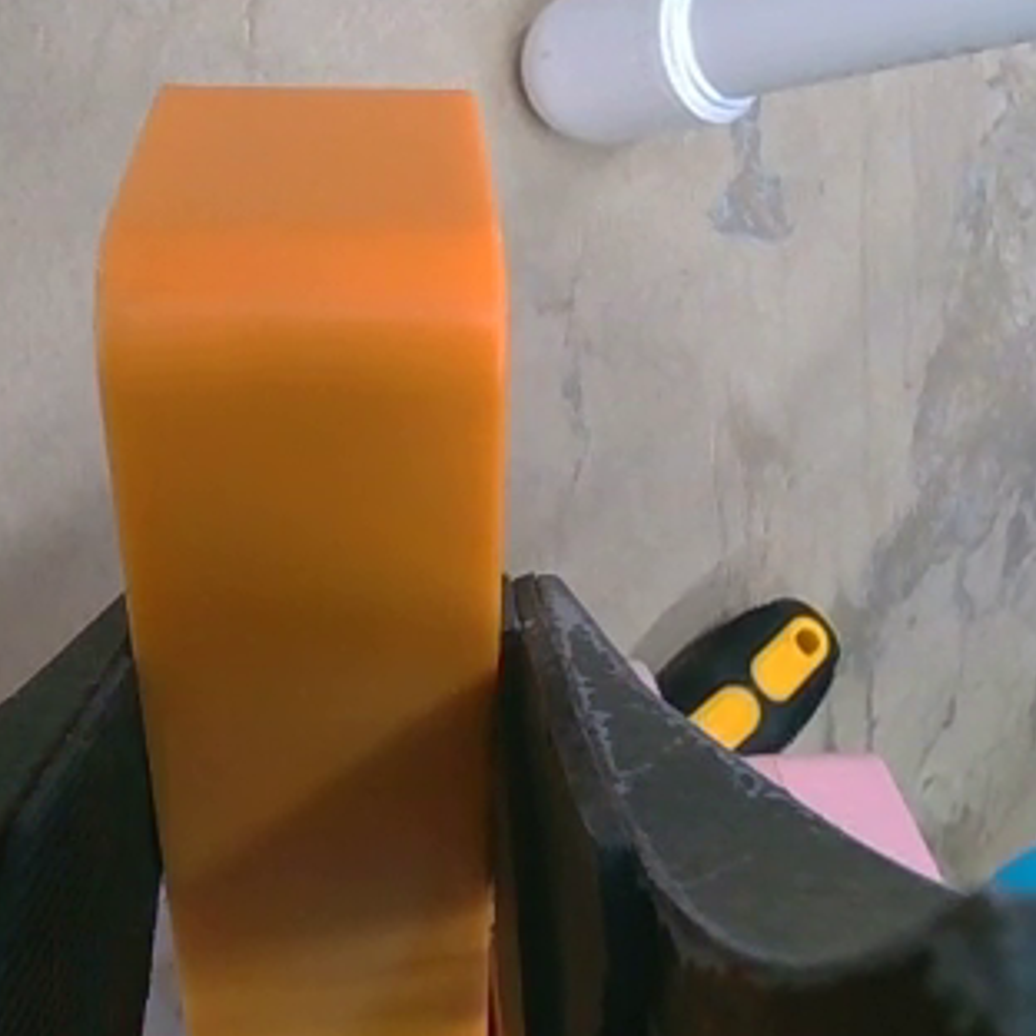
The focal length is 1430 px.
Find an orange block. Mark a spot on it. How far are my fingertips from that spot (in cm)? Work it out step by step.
Where the fingertips would meet: at (356, 596), depth ≈ 14.8 cm
Orange block: at (300, 250), depth ≈ 10.5 cm
Forward = object depth − fingertip depth = 10.5 − 14.8 = -4.3 cm
Right of the fingertips ≈ -0.2 cm
Down from the fingertips ≈ -3.2 cm
Straight-line distance = √(forward² + right² + down²) = √((-4.3)² + (-0.2)² + (-3.2)²) = 5.4 cm
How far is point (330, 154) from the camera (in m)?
0.117
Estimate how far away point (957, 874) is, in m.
0.432
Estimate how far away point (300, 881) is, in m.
0.133
